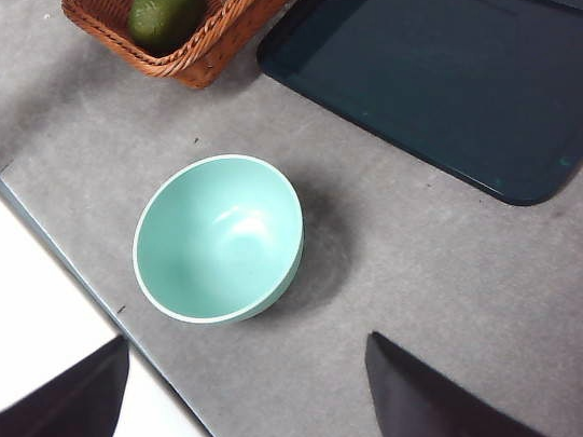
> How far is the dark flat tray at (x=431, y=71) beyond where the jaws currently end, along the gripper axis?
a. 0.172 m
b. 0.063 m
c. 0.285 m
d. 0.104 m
c
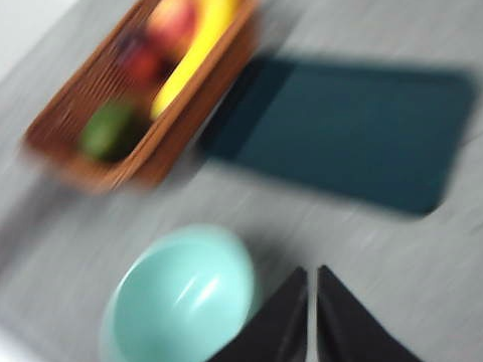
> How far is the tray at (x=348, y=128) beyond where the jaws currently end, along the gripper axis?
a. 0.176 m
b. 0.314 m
b
